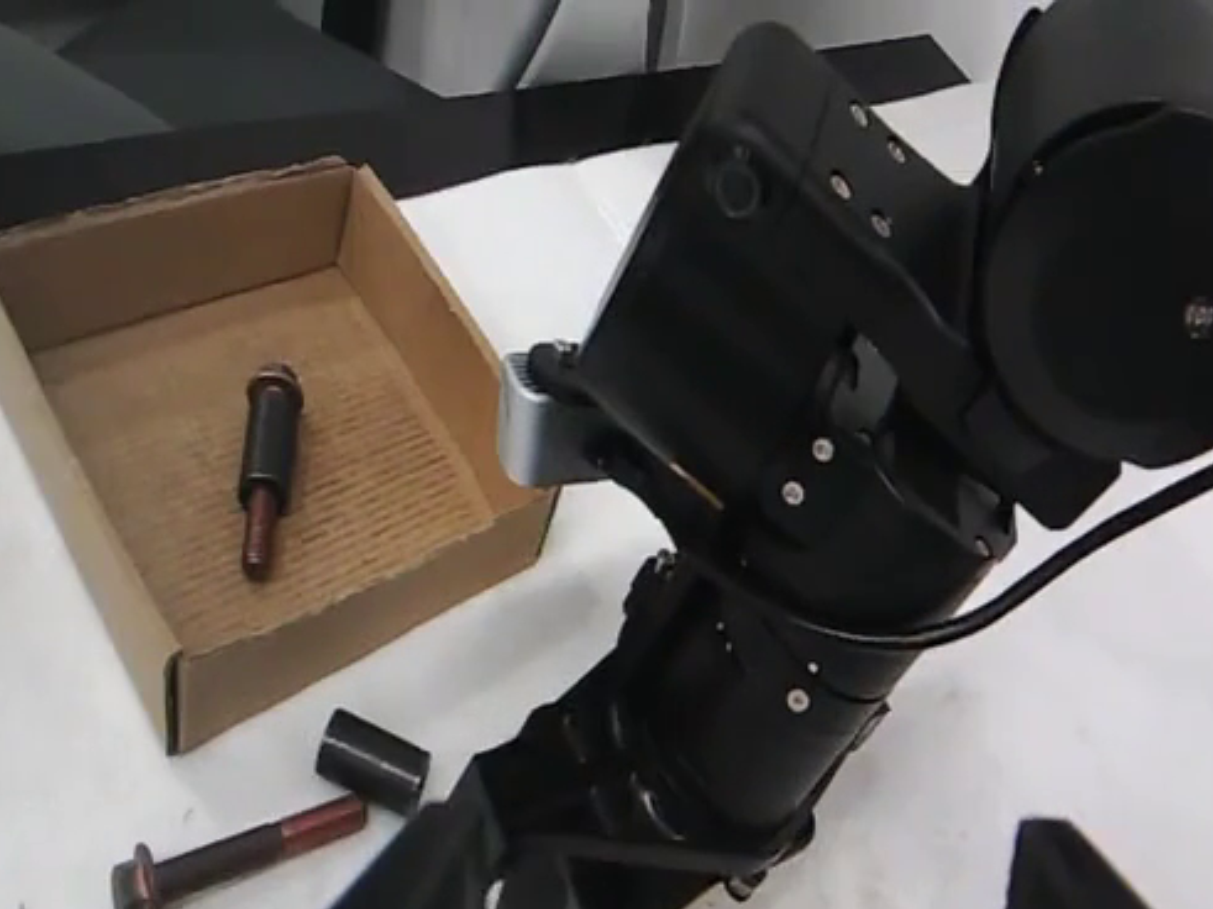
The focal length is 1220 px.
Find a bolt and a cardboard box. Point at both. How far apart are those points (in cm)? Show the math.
Bolt: at (146, 888), depth ≈ 30.5 cm
Cardboard box: at (129, 319), depth ≈ 42.9 cm
Gap across the image ≈ 17.6 cm
Depth gap = 42.9 - 30.5 = 12.4 cm
Total distance = sqrt(gap across the image^2 + depth gap^2) = sqrt(17.6^2 + 12.4^2) = 21.5 cm
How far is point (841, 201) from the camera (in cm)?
23.5
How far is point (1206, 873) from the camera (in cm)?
43.5
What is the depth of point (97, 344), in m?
0.421
